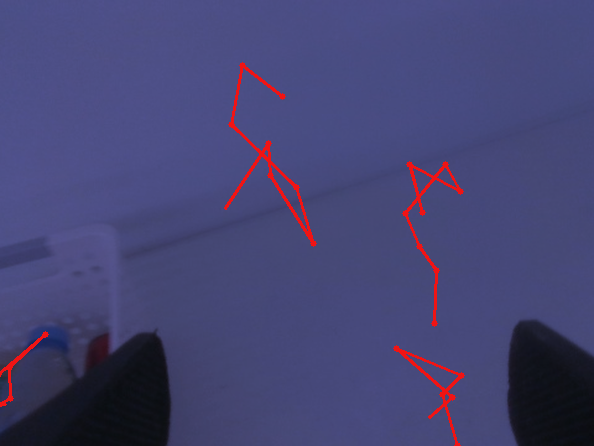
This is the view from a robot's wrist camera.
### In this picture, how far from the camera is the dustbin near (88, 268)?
48.3 cm

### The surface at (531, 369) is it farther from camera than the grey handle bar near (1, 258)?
nope

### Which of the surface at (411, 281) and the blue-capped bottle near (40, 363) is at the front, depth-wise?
the blue-capped bottle near (40, 363)

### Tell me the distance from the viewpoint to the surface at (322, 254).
59.7 cm

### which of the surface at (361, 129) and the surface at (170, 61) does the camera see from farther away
the surface at (361, 129)

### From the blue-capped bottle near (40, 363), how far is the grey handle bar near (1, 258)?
8.9 cm

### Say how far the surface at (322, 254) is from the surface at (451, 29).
26.1 cm

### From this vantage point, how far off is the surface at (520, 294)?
51.9 cm

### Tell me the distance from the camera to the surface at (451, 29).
54.6 cm

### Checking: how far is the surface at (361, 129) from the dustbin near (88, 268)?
30.8 cm

